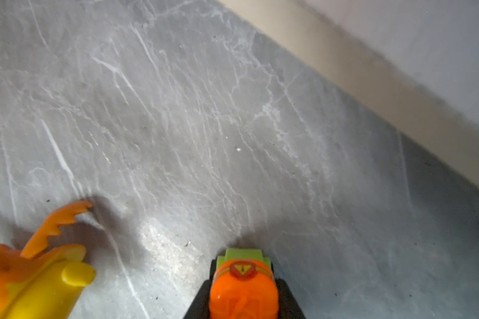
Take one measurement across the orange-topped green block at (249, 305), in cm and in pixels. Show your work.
Physical span ≈ 2.5 cm
Edge pixels: (209, 305), (278, 305)
Span in the image = 278 − 209 = 69 px
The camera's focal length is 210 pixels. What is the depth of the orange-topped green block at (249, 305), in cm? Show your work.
Depth = focal length × physical span / span in the image = 210 × 2.5 / 69 = 7.6 cm
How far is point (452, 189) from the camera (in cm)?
10.2
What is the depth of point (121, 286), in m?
0.111
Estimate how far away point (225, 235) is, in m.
0.107
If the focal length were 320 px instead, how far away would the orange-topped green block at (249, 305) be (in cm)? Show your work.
Depth = focal length × physical span / span in the image = 320 × 2.5 / 69 = 11.6 cm
